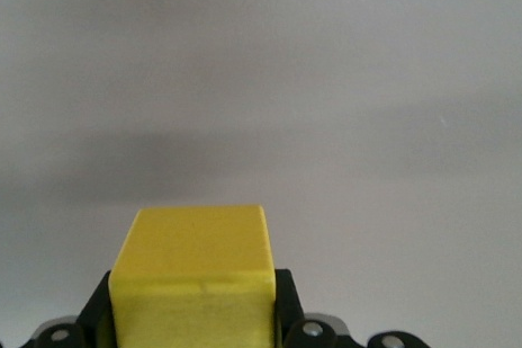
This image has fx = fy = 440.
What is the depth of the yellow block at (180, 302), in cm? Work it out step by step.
True size ≈ 4.7 cm
Edges: (110, 302), (275, 302)
Size in pixels = 275 - 110 = 165 px
Depth = focal length × true size / size in pixels = 440 × 4.7 / 165 = 12.5 cm
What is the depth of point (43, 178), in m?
0.308
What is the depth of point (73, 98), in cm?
28.4
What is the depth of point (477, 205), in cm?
30.2
